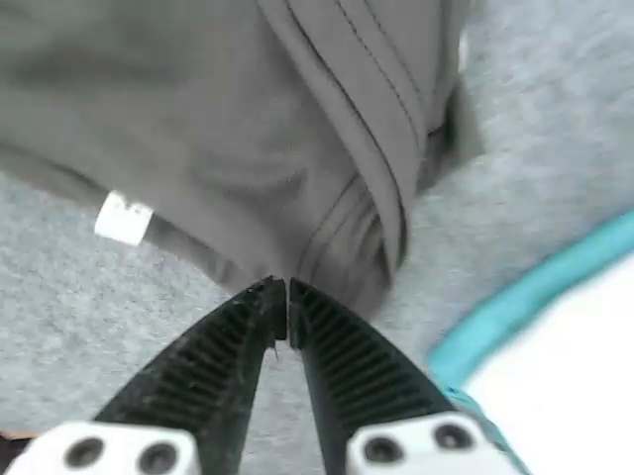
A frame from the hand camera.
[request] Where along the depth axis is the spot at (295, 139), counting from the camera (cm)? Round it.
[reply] 16
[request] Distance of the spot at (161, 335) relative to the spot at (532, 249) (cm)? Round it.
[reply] 17
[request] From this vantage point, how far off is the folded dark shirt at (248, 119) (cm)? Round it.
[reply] 16
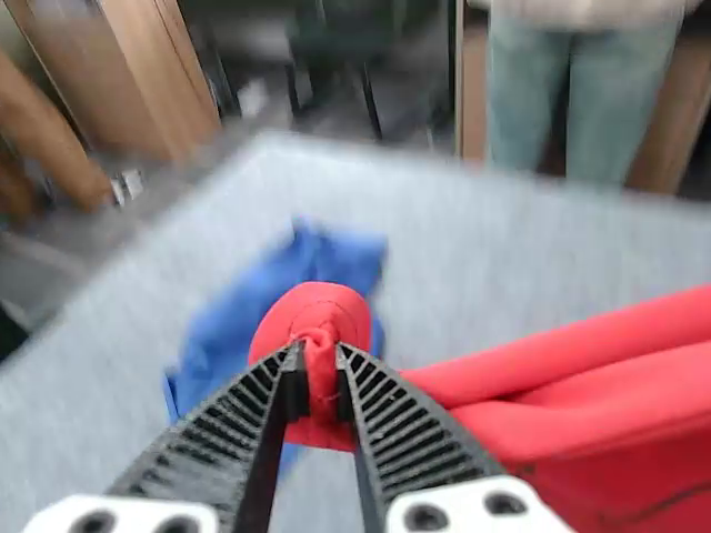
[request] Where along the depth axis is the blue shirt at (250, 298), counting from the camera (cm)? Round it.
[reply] 48
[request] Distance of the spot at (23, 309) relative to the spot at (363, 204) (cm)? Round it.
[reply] 173
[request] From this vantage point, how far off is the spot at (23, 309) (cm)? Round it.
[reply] 181
